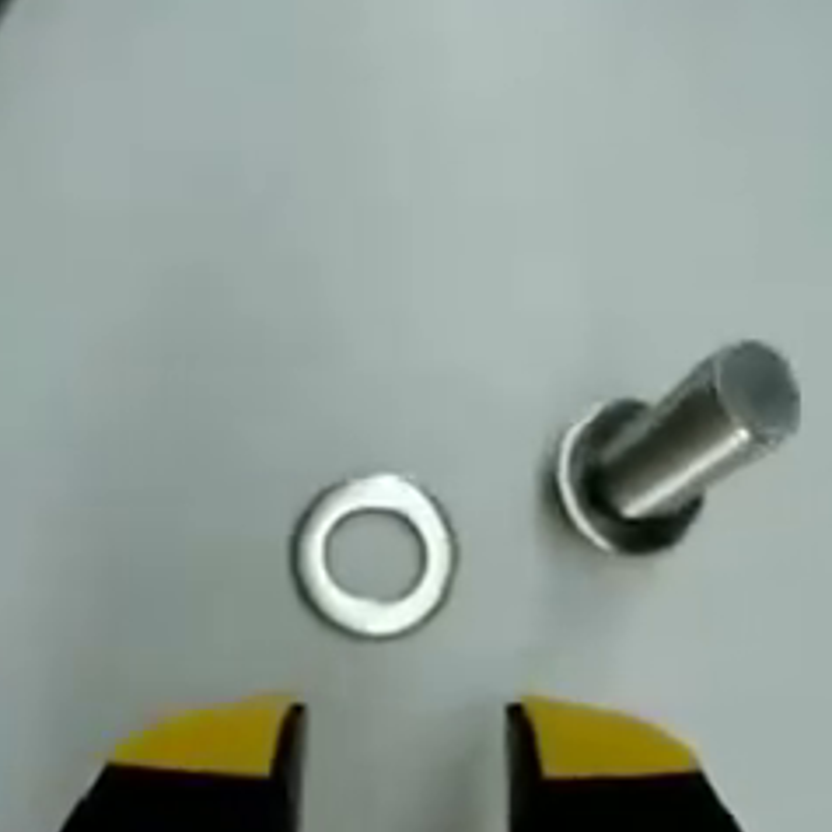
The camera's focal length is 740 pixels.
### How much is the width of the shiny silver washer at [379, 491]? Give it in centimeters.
approximately 3.5 cm

